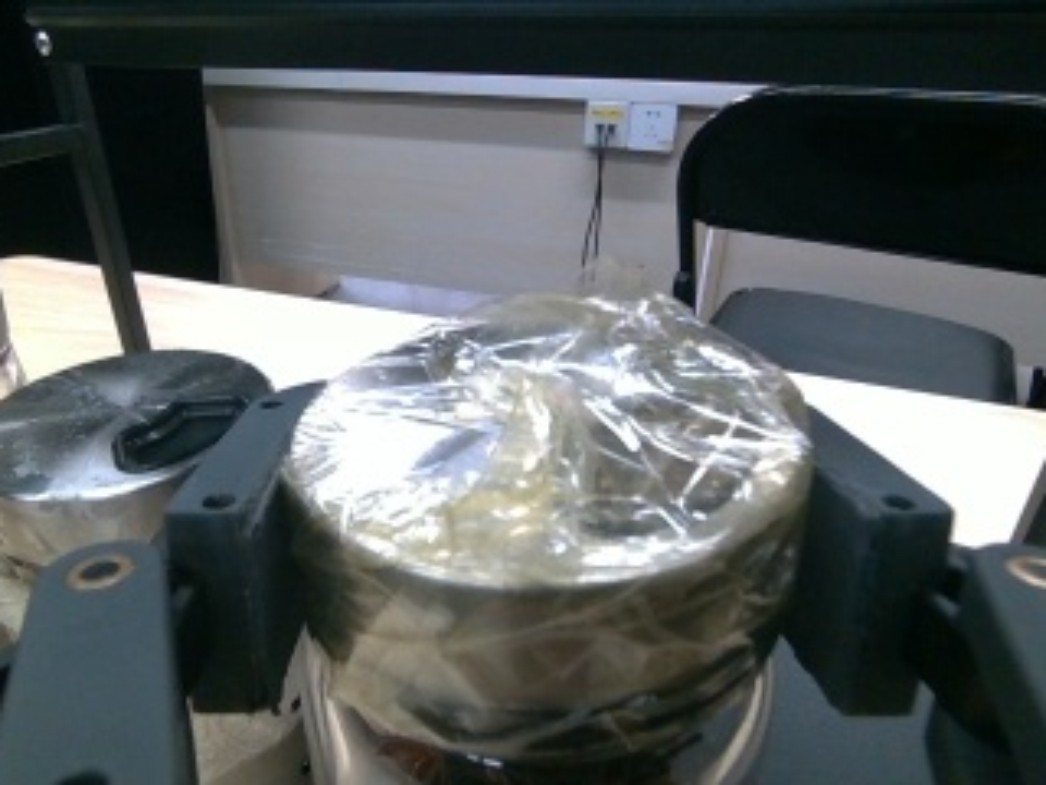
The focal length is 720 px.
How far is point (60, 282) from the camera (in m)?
0.669
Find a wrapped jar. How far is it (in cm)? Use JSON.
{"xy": [550, 492], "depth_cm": 7.0}
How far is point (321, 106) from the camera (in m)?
1.660
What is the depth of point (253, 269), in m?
1.941
